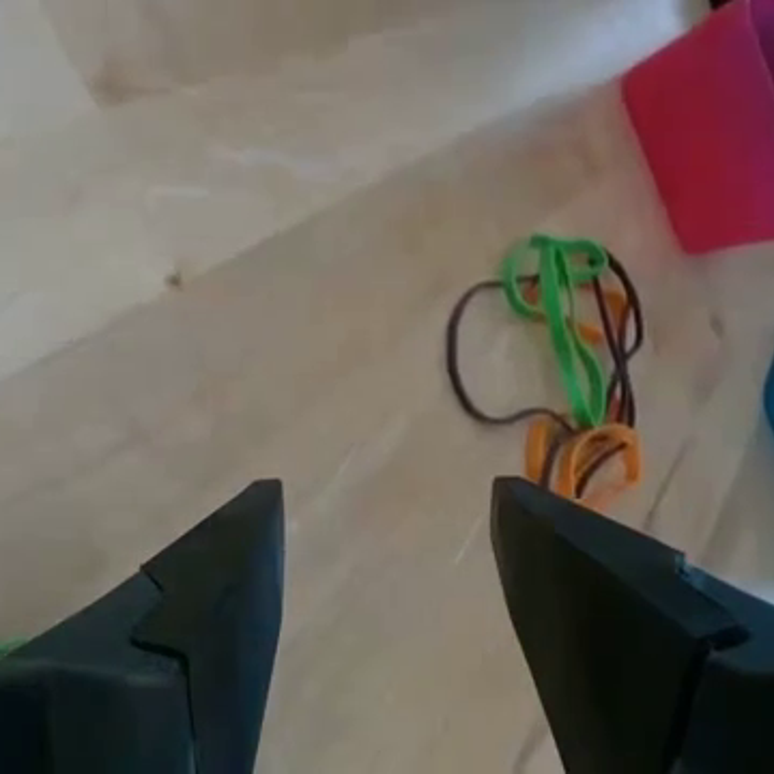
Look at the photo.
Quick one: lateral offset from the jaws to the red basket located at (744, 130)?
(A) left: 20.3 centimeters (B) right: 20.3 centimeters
(B)
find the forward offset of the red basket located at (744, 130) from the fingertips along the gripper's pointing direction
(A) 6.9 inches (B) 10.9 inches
(B)
